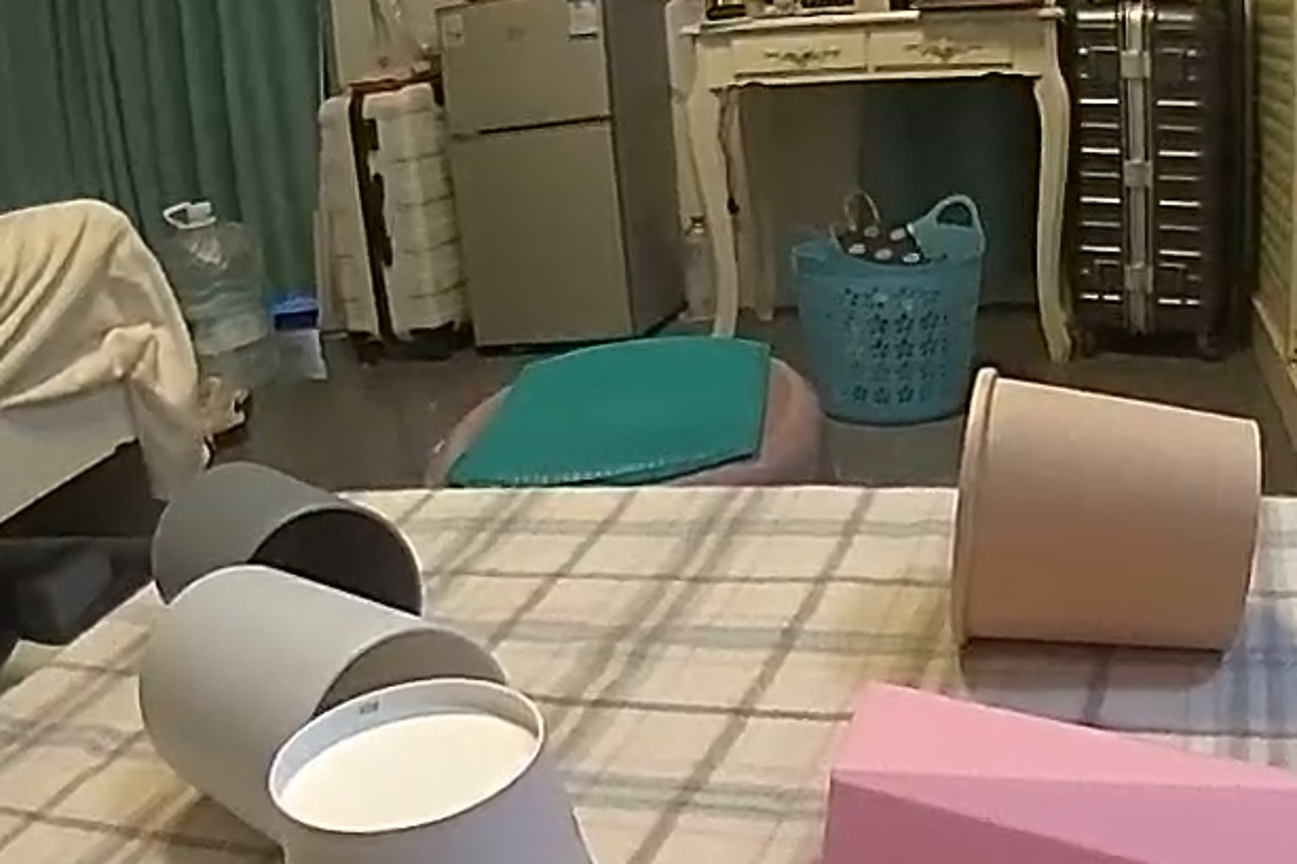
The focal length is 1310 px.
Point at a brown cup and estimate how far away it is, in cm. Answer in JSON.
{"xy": [1114, 514], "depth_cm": 37.2}
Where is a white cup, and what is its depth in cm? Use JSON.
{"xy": [258, 683], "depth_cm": 30.5}
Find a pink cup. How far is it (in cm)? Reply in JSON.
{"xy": [1061, 862], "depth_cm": 24.3}
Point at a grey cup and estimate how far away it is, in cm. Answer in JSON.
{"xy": [269, 535], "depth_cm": 38.1}
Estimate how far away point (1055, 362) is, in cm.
254.2
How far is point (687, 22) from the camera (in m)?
2.765
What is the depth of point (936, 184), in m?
2.705
